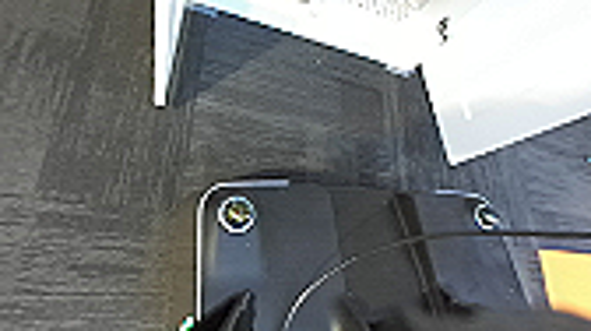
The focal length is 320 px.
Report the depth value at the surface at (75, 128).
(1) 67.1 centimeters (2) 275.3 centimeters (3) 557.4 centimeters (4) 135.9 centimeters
1
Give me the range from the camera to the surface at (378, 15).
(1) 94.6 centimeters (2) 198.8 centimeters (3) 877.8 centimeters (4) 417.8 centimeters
1
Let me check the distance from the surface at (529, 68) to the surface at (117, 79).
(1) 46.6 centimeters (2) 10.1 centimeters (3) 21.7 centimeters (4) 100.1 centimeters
4
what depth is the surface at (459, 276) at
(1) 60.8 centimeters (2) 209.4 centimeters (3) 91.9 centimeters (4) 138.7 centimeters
1
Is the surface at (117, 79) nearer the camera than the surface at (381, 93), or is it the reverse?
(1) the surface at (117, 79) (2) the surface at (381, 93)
1
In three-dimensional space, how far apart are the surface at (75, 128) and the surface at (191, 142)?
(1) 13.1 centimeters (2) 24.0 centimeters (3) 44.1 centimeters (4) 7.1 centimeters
2
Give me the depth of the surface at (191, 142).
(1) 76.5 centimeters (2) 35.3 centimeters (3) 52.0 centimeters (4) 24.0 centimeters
1
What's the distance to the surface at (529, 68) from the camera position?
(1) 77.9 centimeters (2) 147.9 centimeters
1
